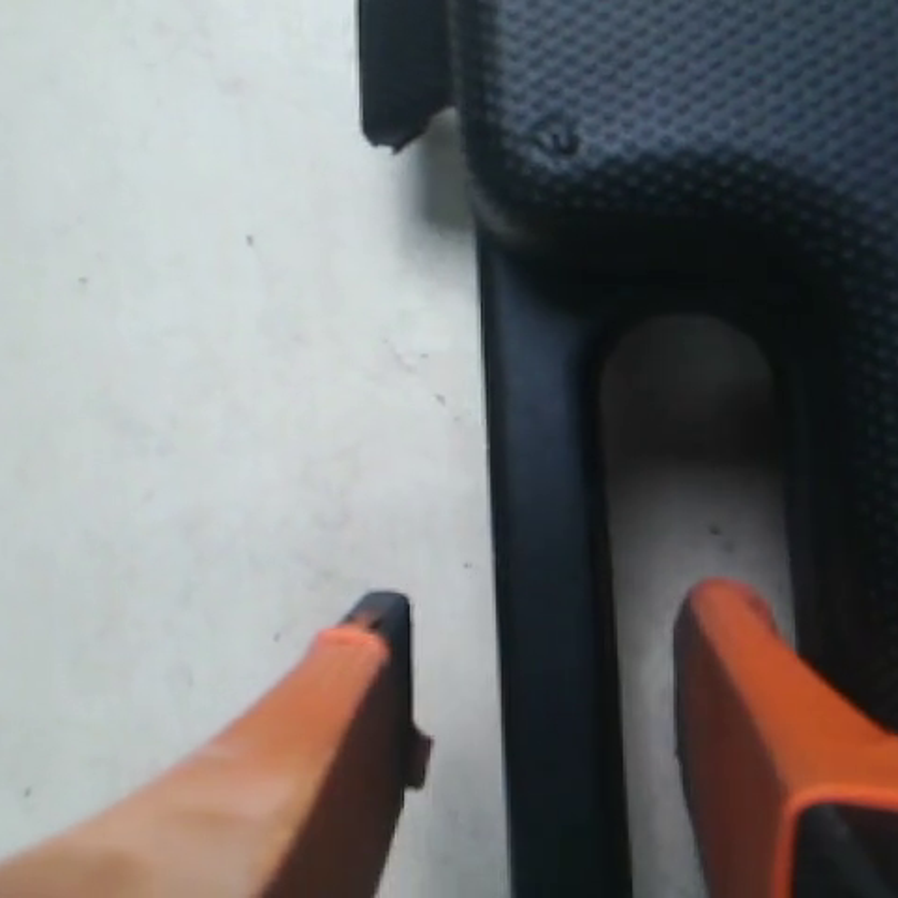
To point right at the handle at (549, 470), I need to shift 0 centimeters left and 3 centimeters up.
